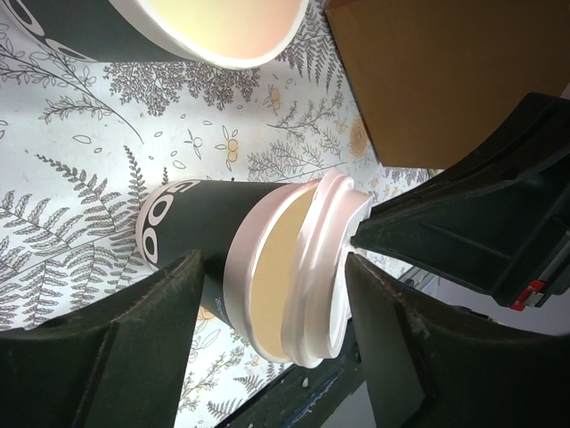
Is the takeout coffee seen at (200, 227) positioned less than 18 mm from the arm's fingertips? no
